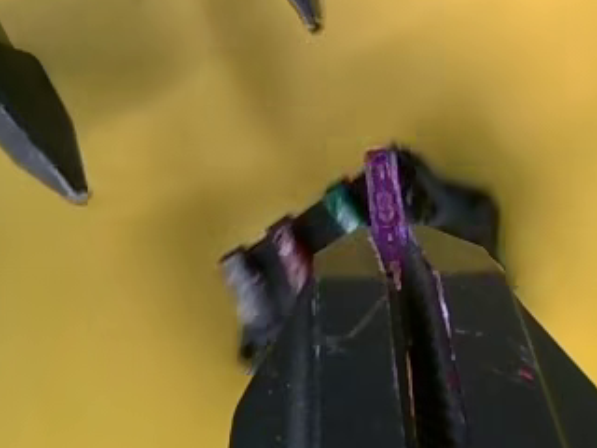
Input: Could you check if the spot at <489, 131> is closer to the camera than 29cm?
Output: yes
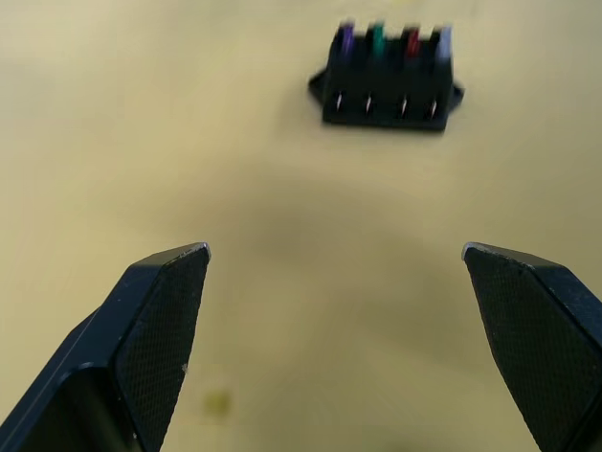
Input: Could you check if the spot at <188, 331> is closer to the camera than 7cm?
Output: no
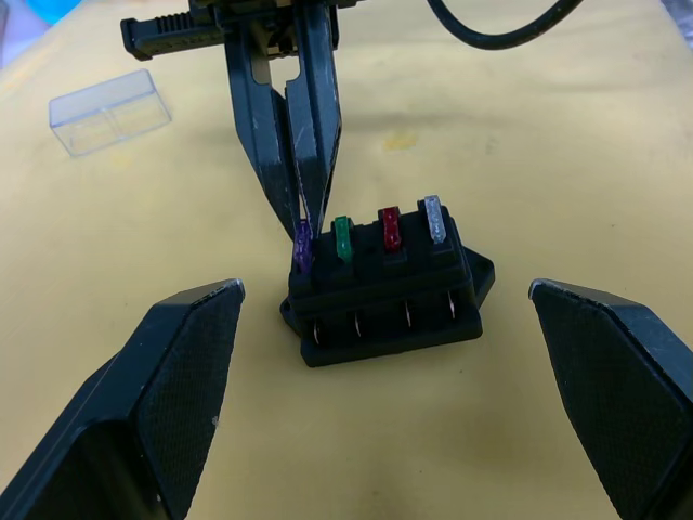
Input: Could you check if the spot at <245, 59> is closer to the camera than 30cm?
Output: yes
